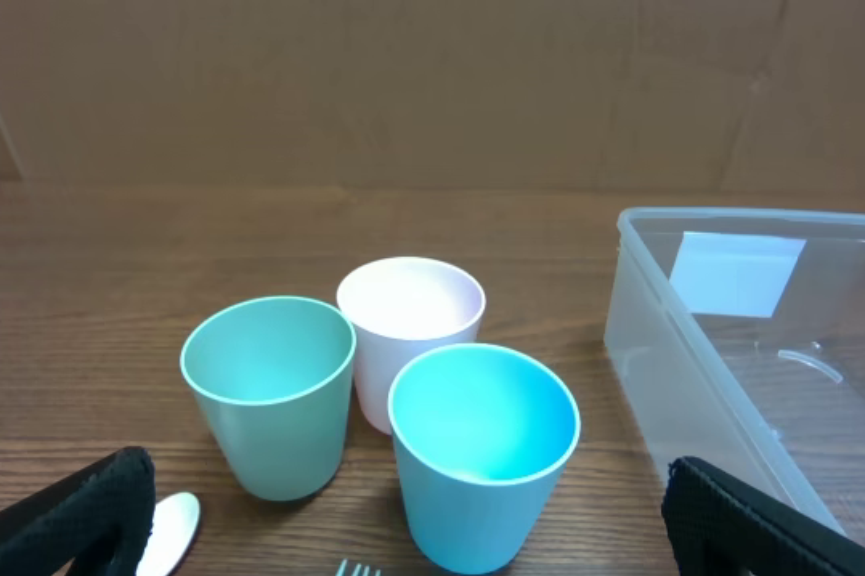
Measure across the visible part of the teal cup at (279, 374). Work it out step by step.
True span ≈ 10.0 cm
Edges: (242, 302), (332, 476)
Span in pixels = √((332 − 242)² + (476 − 302)²) = 196 px
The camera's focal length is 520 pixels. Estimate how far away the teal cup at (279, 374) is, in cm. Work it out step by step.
Distance = focal length × true span ÷ span in pixels = 520 × 10.0 ÷ 196 = 26.5 cm
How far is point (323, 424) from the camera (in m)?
0.237
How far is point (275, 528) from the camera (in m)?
0.253
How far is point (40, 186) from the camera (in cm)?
58.1
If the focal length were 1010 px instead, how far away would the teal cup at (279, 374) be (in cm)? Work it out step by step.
Distance = focal length × true span ÷ span in pixels = 1010 × 10.0 ÷ 196 = 51.5 cm
